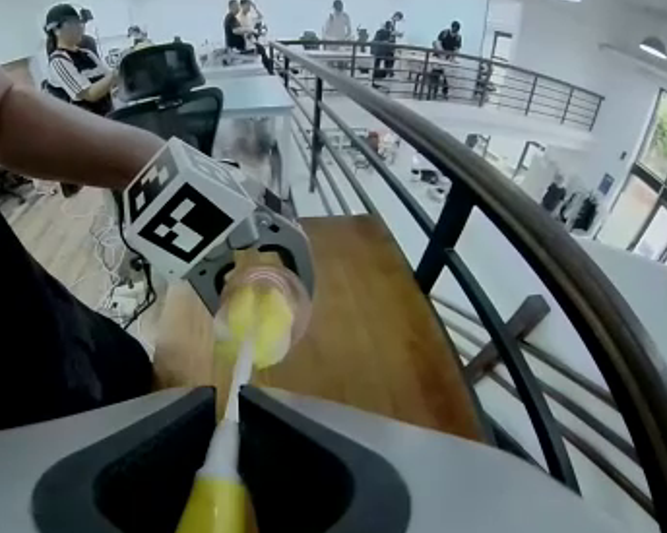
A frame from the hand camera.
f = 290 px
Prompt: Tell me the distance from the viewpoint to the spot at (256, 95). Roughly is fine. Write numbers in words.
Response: One hundred ninety-four centimetres.

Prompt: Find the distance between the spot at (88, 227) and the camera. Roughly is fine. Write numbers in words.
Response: One hundred eighty-two centimetres.

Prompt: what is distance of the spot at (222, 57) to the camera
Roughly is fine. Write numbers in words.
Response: Three hundred eighteen centimetres.

